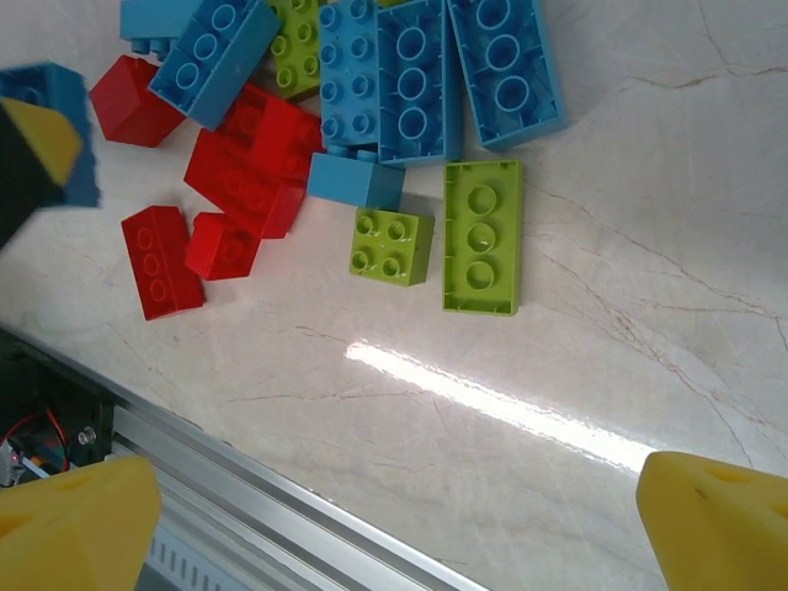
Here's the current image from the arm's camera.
**If this image were spun half a turn, would the gripper appear left of the lime green brick at x=297, y=43?**
yes

**Which direction, left or right, in the camera's frame, would you tell someone to slide the gripper so it sits level with the lime green brick at x=297, y=43 side to side?**
left

